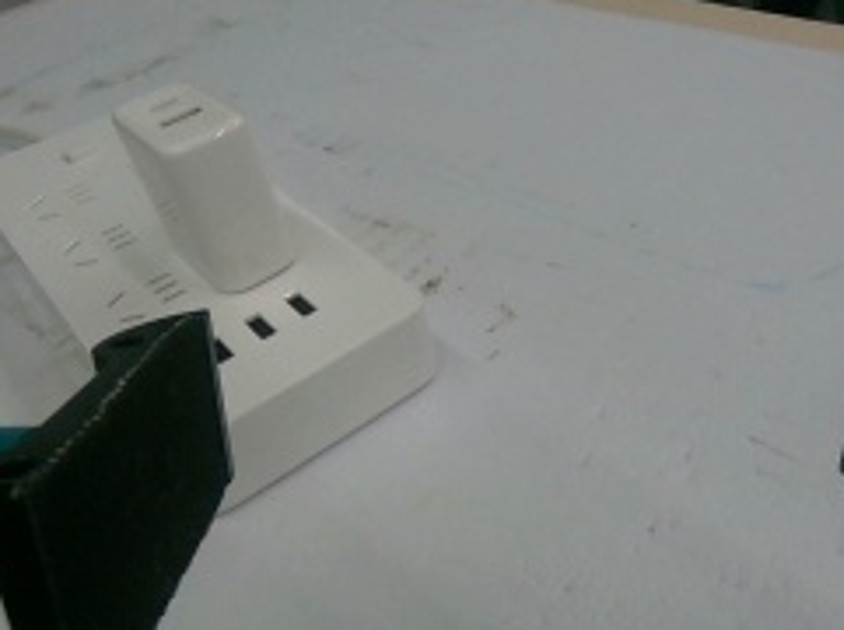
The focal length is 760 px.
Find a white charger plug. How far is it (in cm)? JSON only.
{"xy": [190, 145], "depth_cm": 20.4}
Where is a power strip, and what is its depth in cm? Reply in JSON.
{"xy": [323, 334], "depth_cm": 21.8}
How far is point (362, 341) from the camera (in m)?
0.215
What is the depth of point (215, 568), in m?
0.201
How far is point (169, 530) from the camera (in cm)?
8.9
